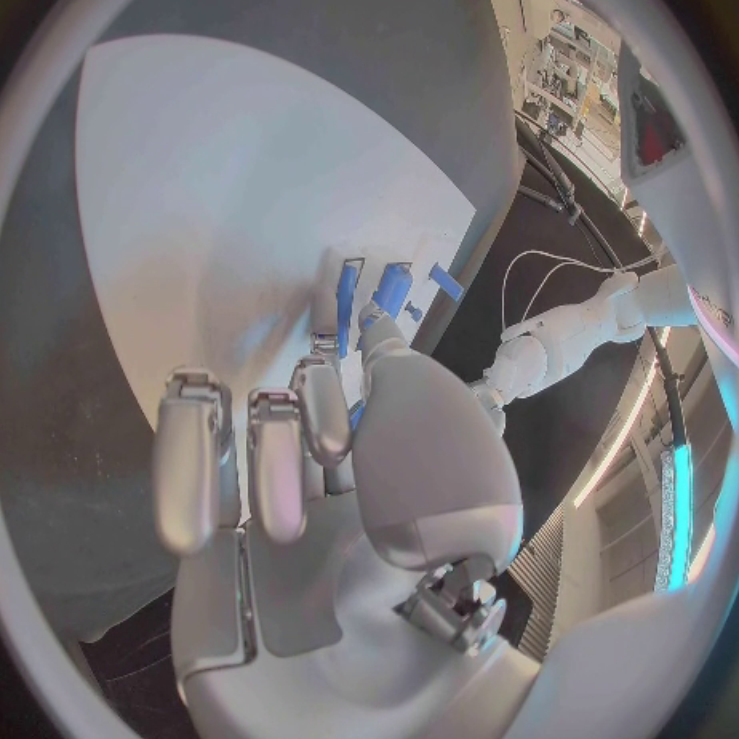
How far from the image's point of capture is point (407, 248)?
0.180 metres

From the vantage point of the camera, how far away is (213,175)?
0.051 metres

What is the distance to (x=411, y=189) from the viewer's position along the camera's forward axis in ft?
0.452

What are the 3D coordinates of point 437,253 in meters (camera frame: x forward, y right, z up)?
(0.238, 0.082, 0.111)

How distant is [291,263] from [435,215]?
6.15 inches

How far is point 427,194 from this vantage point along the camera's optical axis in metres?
0.156

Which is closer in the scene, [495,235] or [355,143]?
[355,143]

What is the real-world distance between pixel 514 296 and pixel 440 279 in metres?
0.504

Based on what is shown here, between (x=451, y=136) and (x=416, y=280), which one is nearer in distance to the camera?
(x=451, y=136)

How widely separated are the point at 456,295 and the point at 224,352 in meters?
0.231

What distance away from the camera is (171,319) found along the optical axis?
65mm

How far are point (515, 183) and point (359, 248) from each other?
568 millimetres

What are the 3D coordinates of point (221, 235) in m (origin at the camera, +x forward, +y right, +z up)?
(0.066, -0.058, 0.042)

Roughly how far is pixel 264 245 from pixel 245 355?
0.172 ft

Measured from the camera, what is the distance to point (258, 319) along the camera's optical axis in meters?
0.104

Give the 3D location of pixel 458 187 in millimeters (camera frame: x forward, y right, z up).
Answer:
(190, 98, 155)

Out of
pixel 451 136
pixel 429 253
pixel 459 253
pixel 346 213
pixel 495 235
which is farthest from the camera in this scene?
pixel 495 235

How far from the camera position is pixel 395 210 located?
13.8cm

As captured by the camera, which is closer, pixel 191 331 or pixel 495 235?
pixel 191 331

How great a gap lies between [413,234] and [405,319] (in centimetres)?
10.6

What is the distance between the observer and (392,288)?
0.480 feet

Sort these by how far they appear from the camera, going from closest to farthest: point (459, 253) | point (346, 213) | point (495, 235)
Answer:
point (346, 213), point (459, 253), point (495, 235)

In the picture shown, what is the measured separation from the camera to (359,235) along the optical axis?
12.7cm
